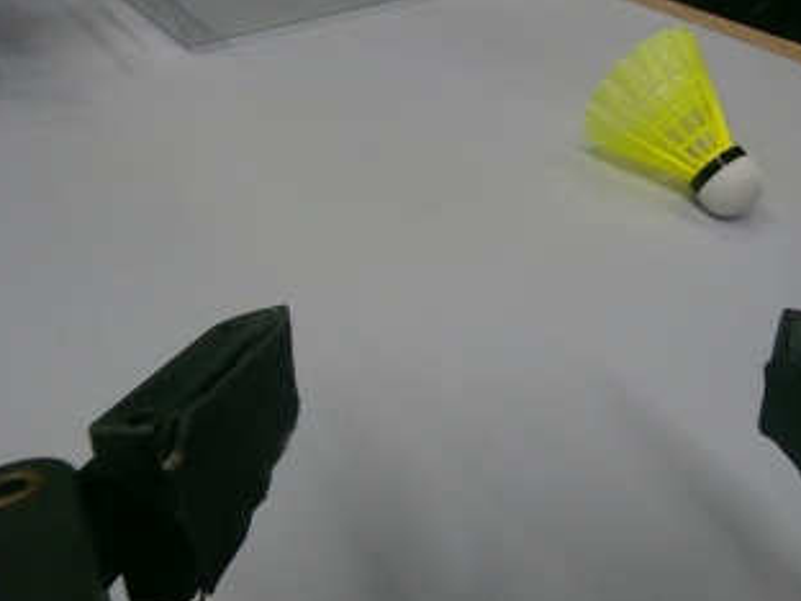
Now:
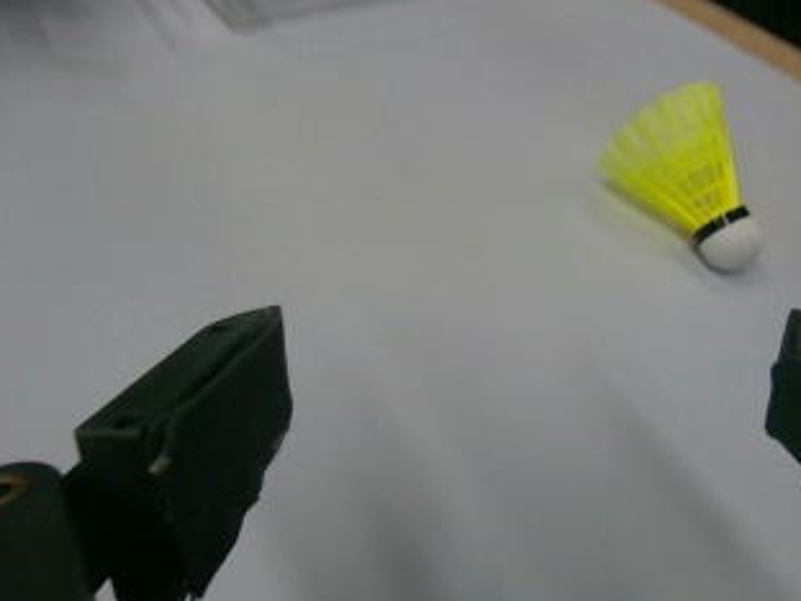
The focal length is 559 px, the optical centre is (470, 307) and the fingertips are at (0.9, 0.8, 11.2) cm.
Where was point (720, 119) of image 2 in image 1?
[700, 62]
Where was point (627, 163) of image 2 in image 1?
[611, 118]
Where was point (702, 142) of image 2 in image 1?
[686, 85]
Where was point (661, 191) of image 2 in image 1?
[650, 143]
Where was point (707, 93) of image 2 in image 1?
[684, 38]
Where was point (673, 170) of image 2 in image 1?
[661, 118]
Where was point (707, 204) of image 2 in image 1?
[700, 148]
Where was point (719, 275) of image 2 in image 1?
[722, 222]
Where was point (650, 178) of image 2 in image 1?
[637, 131]
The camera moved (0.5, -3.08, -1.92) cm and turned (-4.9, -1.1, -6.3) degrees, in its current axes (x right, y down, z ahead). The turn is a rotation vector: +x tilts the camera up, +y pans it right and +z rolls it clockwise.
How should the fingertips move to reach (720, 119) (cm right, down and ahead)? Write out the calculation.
Match in image 1: (700, 62)
Lens distortion: small
With the camera's turn undone = (700, 62) rotated by (4.9, 1.1, 6.3) degrees = (752, 29)
Shift in y = 29 − 119 = -90 px
Pixels from centre = 29 − 307 = -278 px
Depth = (focal length × move down − pixels from centre × move ahead) / shift = (559 × (-3.08) − (-278) × (-1.92)) / (-90) = (-1721.72 − 533.76) / (-90) = -2255.48 / (-90) = 25.1 cm
Right of the camera ≈ 11.3 cm
Down from the camera ≈ -8.5 cm
Offset = (right, down, depth) − fingertips = (11.3, -8.5, 25.1) − (0.9, 0.8, 11.2) = (10.4, -9.3, 13.9) cm
Between the fingers? no
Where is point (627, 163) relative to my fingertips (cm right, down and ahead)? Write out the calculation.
Match in image 1: (611, 118)
Lens distortion: small
With the camera's turn undone = (611, 118) rotated by (4.9, 1.1, 6.3) degrees = (651, 80)
Shift in y = 80 − 163 = -83 px
Pixels from centre = 80 − 307 = -227 px
Depth = (focal length × move down − pixels from centre × move ahead) / shift = (559 × (-3.08) − (-227) × (-1.92)) / (-83) = (-1721.72 − 435.84) / (-83) = -2157.56 / (-83) = 26.0 cm
Right of the camera = (x − centre x) × depth / focal length = (627 − 470) × 26.0 / 559 = 7.3 cm
Down from the camera = (y − centre y) × depth / focal length = (163 − 307) × 26.0 / 559 = -6.7 cm
Offset = (right, down, depth) − fingertips = (7.3, -6.7, 26.0) − (0.9, 0.8, 11.2) = (6.4, -7.5, 14.8) cm
Between the fingers? no
